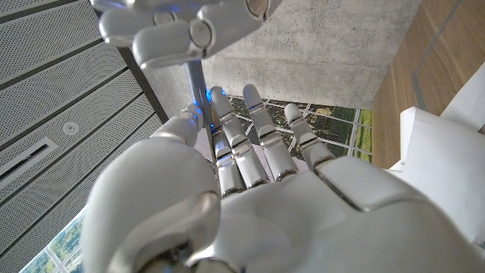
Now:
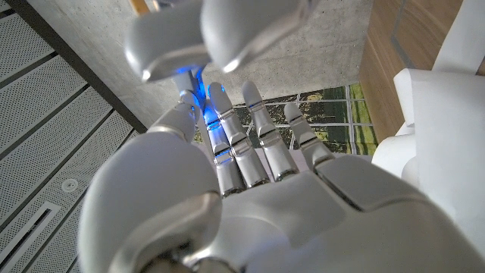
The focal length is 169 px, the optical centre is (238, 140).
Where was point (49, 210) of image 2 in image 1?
[47, 146]
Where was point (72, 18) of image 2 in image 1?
out of view
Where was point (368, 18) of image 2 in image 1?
[397, 48]
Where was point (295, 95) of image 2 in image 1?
[305, 104]
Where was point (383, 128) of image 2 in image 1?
[380, 160]
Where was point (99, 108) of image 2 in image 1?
[114, 62]
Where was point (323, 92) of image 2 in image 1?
[333, 108]
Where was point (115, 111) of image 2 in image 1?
[128, 70]
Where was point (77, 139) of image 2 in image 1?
[87, 86]
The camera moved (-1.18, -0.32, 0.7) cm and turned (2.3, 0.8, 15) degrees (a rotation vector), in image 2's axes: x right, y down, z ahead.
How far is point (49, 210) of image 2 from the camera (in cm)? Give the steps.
Match in image 1: (47, 146)
Lens distortion: small, but non-square pixels can throw off triangulation
Estimated depth ≈ 94.4 cm
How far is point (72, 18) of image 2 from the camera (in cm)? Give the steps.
Match in image 1: out of view, so can't triangulate
Estimated depth ≈ 87.1 cm
